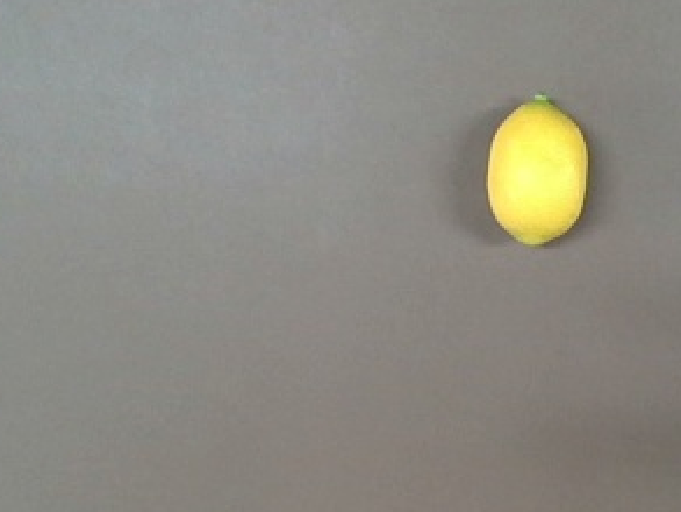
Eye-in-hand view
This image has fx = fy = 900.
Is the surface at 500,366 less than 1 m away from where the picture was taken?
Yes
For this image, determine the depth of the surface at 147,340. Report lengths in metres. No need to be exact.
About 0.65 m from the camera.
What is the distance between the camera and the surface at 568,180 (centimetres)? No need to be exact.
It's about 54 cm away.
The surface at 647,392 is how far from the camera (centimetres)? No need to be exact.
I'd estimate 60 cm.
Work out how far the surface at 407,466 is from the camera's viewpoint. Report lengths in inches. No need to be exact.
Close to 25 in.
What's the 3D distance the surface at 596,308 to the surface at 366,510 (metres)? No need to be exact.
Around 0.22 m.
